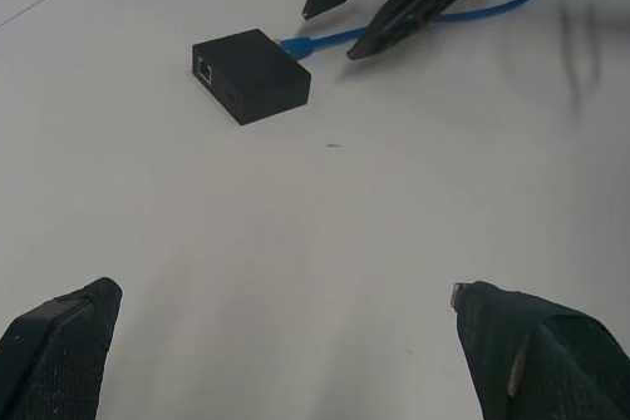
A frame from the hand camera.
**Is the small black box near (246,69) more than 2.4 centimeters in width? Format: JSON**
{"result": true}

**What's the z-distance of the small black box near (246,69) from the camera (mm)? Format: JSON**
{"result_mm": 255}

